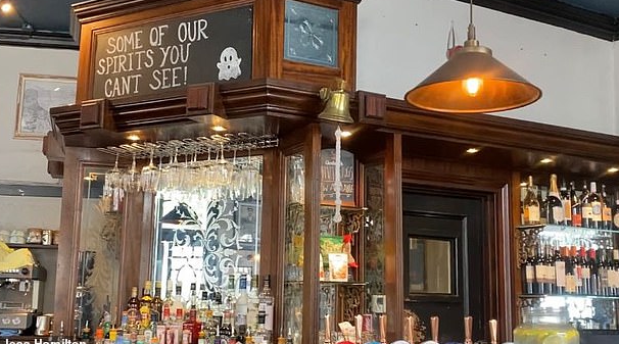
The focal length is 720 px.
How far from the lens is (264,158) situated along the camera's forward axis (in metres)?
3.67

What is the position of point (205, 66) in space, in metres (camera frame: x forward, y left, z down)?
(3.45, 0.49, -0.50)

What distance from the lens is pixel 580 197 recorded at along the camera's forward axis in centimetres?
475

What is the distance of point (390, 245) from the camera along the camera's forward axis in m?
3.57

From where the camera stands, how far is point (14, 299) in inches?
238

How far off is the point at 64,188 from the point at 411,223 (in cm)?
196

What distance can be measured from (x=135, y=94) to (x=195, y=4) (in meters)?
0.53

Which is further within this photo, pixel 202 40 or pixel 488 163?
pixel 488 163

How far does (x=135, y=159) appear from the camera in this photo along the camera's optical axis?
392 centimetres

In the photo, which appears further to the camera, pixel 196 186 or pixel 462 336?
pixel 462 336

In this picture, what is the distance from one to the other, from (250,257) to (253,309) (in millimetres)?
285

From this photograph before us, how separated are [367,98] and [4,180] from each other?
3757 mm

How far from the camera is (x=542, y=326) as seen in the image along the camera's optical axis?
179 centimetres

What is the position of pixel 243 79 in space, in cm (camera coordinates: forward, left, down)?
(333, 30, -43)

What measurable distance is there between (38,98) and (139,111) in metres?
3.16

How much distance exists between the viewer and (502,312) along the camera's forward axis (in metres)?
4.35

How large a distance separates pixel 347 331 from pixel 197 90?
131cm

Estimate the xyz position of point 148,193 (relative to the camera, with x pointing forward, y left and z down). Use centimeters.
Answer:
(389, 87, 12)

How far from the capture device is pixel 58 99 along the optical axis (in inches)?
243

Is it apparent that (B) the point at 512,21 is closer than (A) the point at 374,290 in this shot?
No

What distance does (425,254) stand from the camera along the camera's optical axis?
432 centimetres
